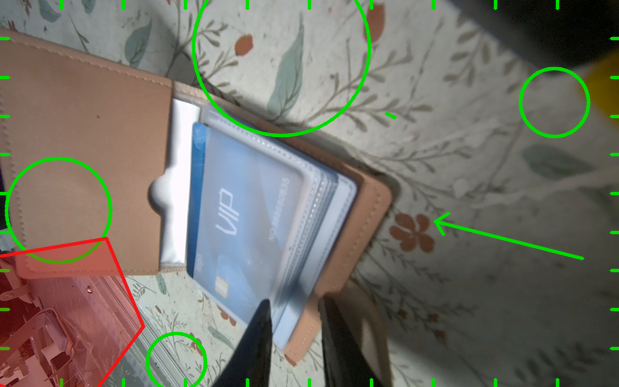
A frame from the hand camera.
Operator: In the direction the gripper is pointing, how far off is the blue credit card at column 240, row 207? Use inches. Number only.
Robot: 0.6
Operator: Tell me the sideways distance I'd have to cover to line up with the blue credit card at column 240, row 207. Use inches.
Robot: 0.9 to the left
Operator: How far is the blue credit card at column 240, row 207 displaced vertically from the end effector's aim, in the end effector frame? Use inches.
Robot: 1.6 up
